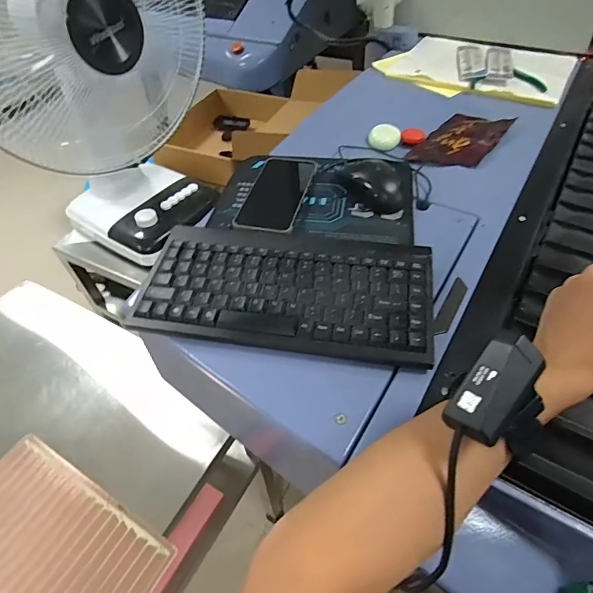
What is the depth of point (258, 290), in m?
0.418
